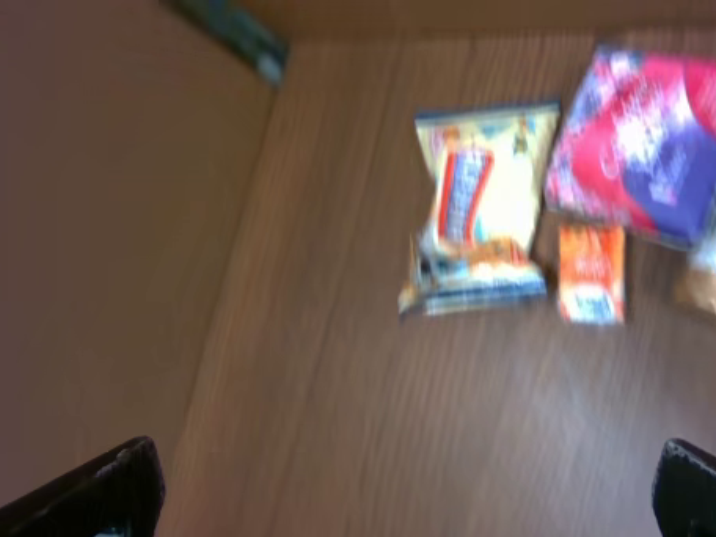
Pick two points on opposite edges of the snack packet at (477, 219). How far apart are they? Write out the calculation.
Physical size: about 18.6 cm
Edge pixels: (471, 308), (485, 111)
Size in pixels = sqrt((485 - 471)^2 + (308 - 111)^2) = 197 px
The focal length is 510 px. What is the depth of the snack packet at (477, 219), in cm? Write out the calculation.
Distance = focal length * physical size / size in pixels = 510 * 18.6 / 197 = 48.2 cm
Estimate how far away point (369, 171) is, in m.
0.56
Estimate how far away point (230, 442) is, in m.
0.58
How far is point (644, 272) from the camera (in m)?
0.41
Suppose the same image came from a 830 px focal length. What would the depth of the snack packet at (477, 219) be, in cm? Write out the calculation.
Distance = focal length * physical size / size in pixels = 830 * 18.6 / 197 = 78.4 cm
